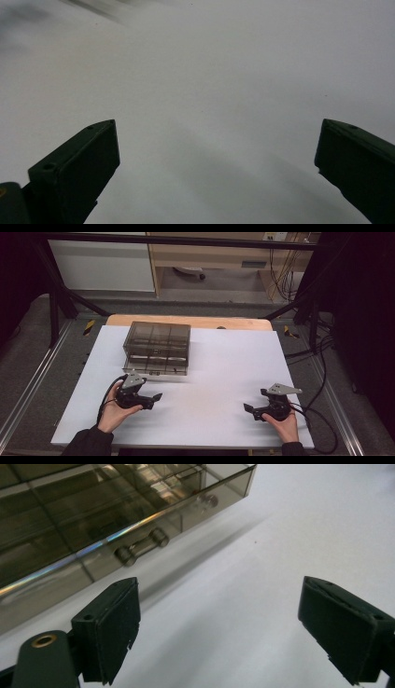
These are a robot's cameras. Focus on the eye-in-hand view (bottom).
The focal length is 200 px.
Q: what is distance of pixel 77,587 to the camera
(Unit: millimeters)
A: 123 mm
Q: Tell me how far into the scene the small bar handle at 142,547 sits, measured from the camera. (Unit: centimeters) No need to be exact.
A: 13 cm
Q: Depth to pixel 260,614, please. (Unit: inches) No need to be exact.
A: 6 in
